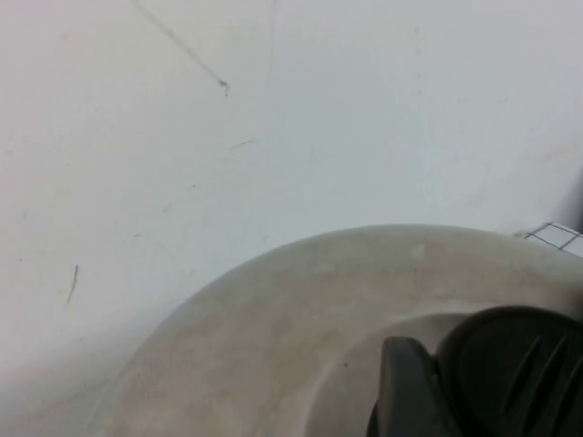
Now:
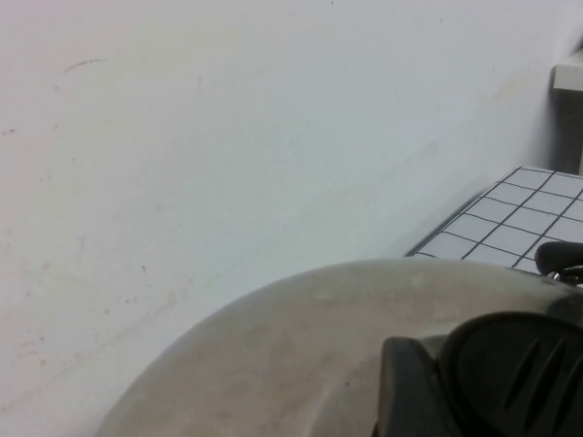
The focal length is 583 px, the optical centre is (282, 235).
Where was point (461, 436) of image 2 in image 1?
on the gripper
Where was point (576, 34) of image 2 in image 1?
out of view
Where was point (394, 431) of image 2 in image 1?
on the gripper
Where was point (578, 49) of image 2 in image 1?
out of view
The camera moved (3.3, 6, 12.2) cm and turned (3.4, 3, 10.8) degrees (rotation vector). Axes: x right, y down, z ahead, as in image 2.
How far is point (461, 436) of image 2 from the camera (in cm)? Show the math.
Match in image 1: it moves with the camera, so can't triangulate
Estimated depth ≈ 7.5 cm
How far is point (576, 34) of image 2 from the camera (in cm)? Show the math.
Match in image 1: out of view, so can't triangulate
Estimated depth ≈ 75.4 cm
